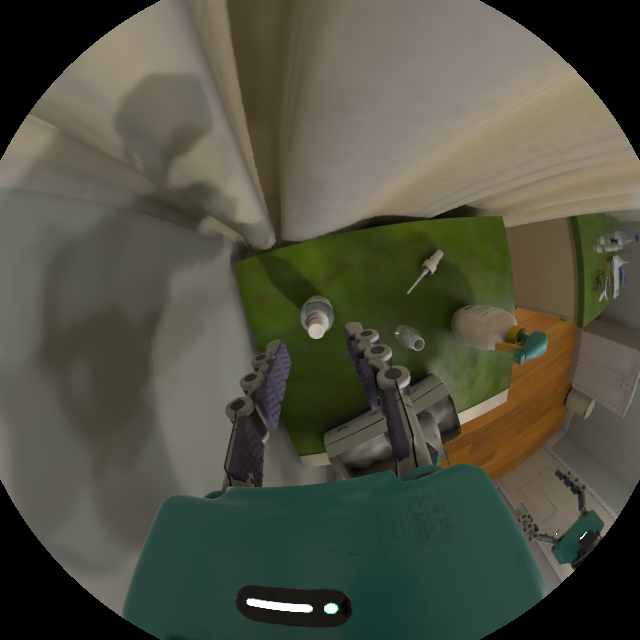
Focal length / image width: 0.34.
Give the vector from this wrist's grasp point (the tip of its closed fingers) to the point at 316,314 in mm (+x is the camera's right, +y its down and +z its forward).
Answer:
(-1, -31, 70)

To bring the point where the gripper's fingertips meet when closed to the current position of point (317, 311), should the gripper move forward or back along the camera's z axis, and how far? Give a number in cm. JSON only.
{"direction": "forward", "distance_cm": 7.2}

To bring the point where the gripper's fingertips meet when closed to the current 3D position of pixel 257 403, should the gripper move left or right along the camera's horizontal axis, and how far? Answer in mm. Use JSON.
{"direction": "left", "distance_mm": 28}

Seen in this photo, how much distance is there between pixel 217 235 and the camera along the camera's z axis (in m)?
0.286

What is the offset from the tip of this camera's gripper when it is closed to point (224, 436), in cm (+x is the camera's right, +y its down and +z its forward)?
(-10.1, 10.1, 4.7)

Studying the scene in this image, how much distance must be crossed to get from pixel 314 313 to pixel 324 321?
0.016 metres

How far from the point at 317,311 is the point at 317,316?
0.038 ft

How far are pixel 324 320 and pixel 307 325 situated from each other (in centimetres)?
1.8

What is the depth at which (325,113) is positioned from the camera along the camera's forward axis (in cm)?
5.4

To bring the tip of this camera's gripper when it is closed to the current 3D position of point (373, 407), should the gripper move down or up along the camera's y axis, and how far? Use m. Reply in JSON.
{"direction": "down", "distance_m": 0.018}

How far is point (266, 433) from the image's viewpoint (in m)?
0.097

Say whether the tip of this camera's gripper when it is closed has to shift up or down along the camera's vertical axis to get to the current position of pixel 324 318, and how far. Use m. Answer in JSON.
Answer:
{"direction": "up", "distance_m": 0.027}

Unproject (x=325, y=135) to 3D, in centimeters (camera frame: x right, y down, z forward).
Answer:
(0.2, -7.8, 6.8)

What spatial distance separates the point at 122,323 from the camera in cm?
10.6

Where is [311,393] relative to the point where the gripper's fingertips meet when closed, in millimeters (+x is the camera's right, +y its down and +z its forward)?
(-12, 101, 206)

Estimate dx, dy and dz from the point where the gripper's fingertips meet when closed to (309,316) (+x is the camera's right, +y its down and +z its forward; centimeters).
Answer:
(-0.8, -2.9, 7.1)

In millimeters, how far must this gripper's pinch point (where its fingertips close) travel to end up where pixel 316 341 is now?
188

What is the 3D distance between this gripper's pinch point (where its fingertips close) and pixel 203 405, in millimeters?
131

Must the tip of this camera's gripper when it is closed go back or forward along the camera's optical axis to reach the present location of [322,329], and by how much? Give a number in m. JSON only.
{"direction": "forward", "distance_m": 0.040}

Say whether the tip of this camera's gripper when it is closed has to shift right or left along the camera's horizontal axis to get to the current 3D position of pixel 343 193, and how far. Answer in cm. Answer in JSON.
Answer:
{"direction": "right", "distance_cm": 1.8}
